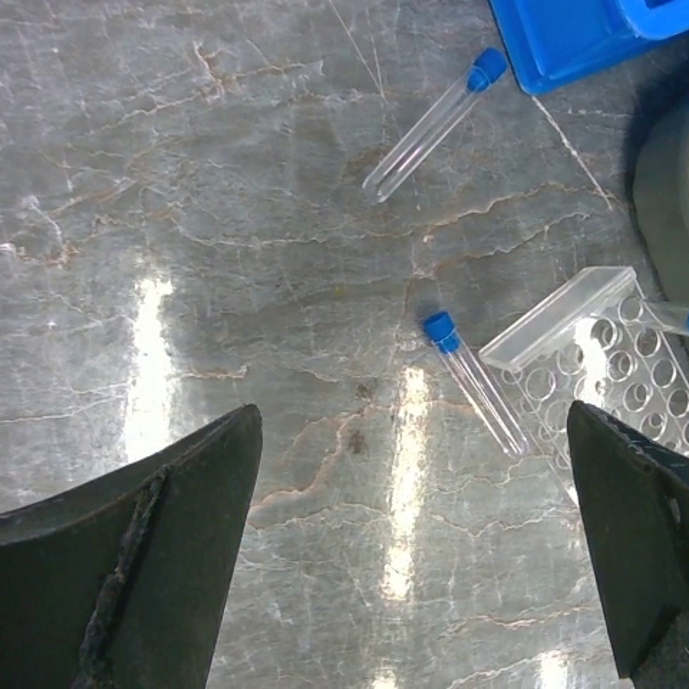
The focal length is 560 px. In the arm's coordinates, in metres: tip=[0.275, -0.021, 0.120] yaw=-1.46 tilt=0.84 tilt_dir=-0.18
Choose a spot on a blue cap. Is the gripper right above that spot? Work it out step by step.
Blue cap: pixel (490, 65)
Where the gripper would land: (341, 368)
Error right in the image ~ 0.065 m
Error up in the image ~ 0.136 m
Image right, in the arm's axes = (cos(yaw), sin(yaw)) = (cos(-1.46), sin(-1.46)) = (0.111, -0.994)
Image up, in the arm's axes = (-sin(yaw), cos(yaw)) = (0.994, 0.111)
Move = error right * image right + error up * image up = 0.065 * (0.111, -0.994) + 0.136 * (0.994, 0.111) = (0.142, -0.050) m
New position = tip + move = (0.275, -0.021) + (0.142, -0.050) = (0.417, -0.071) m
Length of the move = sqrt(0.142**2 + (-0.050)**2) = 0.151 m
Lined up (within 0.02 m)? 0.151 >= 0.02, so no
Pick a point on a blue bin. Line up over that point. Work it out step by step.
Blue bin: pixel (560, 42)
Where the gripper would land: (341, 368)
Error right in the image ~ 0.085 m
Error up in the image ~ 0.136 m
Image right, in the arm's axes = (cos(yaw), sin(yaw)) = (cos(-1.46), sin(-1.46)) = (0.111, -0.994)
Image up, in the arm's axes = (-sin(yaw), cos(yaw)) = (0.994, 0.111)
Move = error right * image right + error up * image up = 0.085 * (0.111, -0.994) + 0.136 * (0.994, 0.111) = (0.145, -0.069) m
New position = tip + move = (0.275, -0.021) + (0.145, -0.069) = (0.420, -0.090) m
Length of the move = sqrt(0.145**2 + (-0.069)**2) = 0.161 m
Lined up before the move (within 0.02 m)? 0.161 >= 0.02, so no
